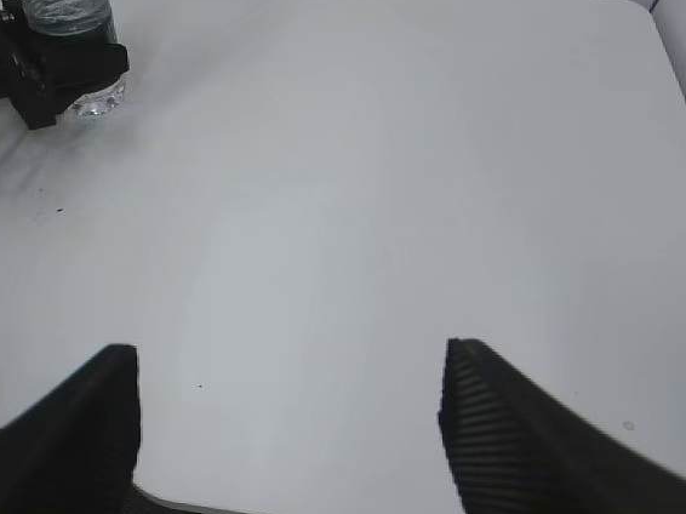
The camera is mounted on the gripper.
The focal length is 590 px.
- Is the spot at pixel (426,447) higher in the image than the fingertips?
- No.
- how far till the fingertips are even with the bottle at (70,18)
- I'd say 371 mm.
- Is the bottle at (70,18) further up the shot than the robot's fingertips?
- Yes.
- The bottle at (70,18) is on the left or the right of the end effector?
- Going by the photo, left.
